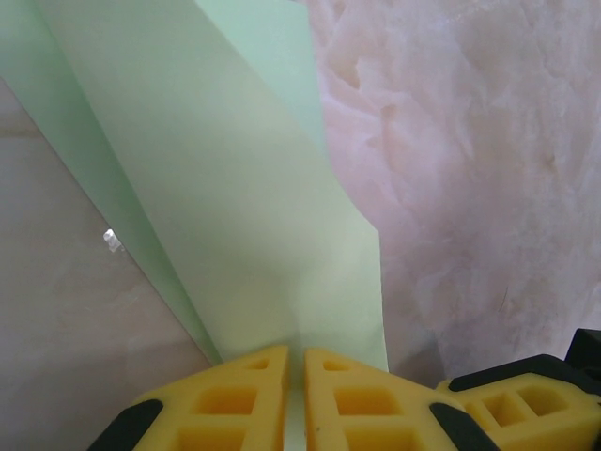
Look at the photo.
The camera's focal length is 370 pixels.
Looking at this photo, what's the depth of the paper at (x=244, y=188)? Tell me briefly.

Close to 9.1 cm.

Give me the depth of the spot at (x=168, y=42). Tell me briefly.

Estimated at 7.6 cm.

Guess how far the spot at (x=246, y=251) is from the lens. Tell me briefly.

9.3 cm or so.

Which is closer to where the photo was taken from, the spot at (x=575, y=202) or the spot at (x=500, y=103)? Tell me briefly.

The spot at (x=500, y=103), it seems.

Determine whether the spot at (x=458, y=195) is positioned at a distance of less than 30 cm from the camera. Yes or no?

yes

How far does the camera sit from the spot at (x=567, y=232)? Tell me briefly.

Approximately 21.9 cm.

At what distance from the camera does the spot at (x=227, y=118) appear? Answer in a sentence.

I'd say 8.5 cm.

